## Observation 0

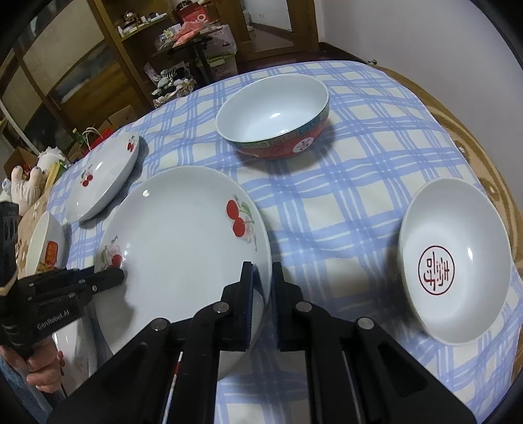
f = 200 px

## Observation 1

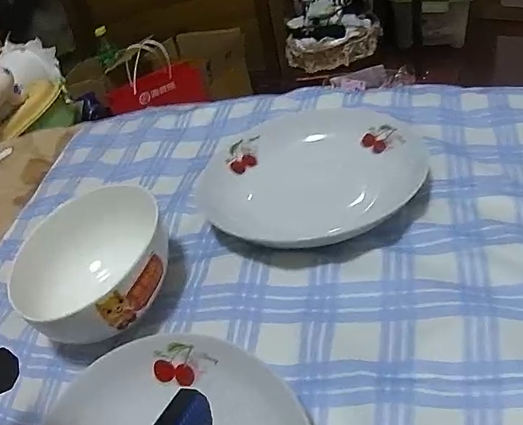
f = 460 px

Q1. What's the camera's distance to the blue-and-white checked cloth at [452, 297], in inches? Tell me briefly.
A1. The camera is 10.3 in from the blue-and-white checked cloth at [452, 297].

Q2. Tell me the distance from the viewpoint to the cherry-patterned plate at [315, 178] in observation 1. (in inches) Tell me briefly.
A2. The depth is 15.4 in.

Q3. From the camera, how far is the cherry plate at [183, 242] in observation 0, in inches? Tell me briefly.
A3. 6.6 in.

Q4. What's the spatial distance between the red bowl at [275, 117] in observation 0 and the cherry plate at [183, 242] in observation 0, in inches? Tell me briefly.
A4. Straight line: 6.2 in.

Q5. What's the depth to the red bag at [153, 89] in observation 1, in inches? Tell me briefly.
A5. Looks like 42.1 in.

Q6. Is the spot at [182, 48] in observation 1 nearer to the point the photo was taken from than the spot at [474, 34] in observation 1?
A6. Yes

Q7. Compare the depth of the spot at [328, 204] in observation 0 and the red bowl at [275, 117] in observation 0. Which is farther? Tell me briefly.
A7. The red bowl at [275, 117] in observation 0 is deeper.

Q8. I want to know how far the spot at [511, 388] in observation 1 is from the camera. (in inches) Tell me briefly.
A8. 8.3 in.

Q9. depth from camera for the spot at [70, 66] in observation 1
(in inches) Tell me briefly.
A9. The spot at [70, 66] in observation 1 sits about 64.4 in away.

